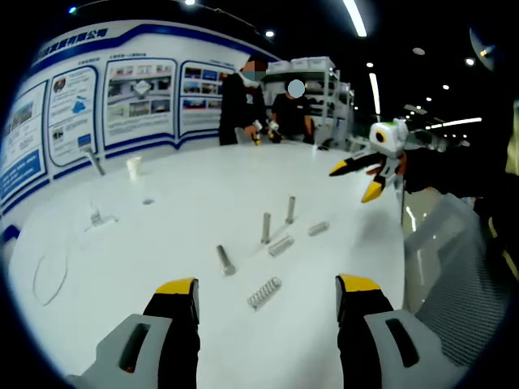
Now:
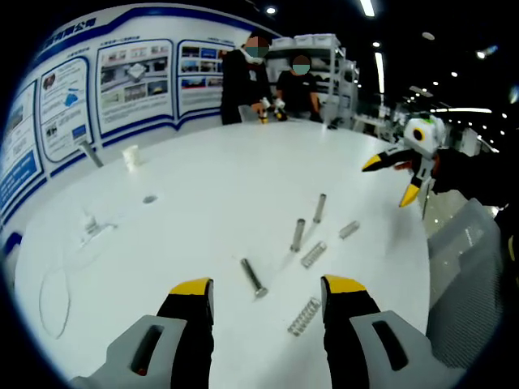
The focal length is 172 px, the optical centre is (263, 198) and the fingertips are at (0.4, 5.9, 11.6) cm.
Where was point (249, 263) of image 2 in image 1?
[224, 248]
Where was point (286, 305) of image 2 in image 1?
[250, 282]
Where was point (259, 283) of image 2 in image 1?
[230, 263]
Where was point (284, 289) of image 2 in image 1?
[250, 270]
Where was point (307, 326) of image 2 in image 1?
[266, 301]
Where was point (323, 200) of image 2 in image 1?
[292, 202]
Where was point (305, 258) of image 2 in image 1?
[272, 248]
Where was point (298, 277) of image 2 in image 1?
[264, 262]
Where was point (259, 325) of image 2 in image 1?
[225, 296]
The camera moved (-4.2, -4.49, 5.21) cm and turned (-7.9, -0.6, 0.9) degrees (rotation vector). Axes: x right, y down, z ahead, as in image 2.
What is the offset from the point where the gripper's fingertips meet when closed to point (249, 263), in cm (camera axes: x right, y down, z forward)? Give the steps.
In image 1: (224, 248)
Lens distortion: small
Corrected for the turn = (224, 248) rotated by (7.9, 0.6, -0.9) degrees = (228, 224)
Parallax in y = 224 - 263 = -39 px
Pixels from centre = 224 - 198 = 26 px
Depth = (focal length * move down - pixels from centre * move ahead) / parallax = (172 * (-4.49) - 26 * 5.21) / (-39) = (-772.28 - 135.46) / (-39) = -907.74 / (-39) = 23.3 cm
Right of the camera ~ -2.0 cm
Down from the camera ~ 9.3 cm
From the fingertips = (right, down, depth) - fingertips = (-2.0, 9.3, 23.3) - (0.4, 5.9, 11.6) = (-2.4, 3.4, 11.7) cm
Would closing now pinch that exact spot? no
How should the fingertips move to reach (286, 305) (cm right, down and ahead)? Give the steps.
In image 1: (250, 282)
Lens distortion: too large to triangulate
Depth ~ 18.0 cm
Right of the camera ~ 2.8 cm
Down from the camera ~ 13.0 cm
From the fingertips = (right, down, depth) - fingertips = (2.8, 13.0, 18.0) - (0.4, 5.9, 11.6) = (2.4, 7.1, 6.4) cm
Would closing now pinch that exact spot? no
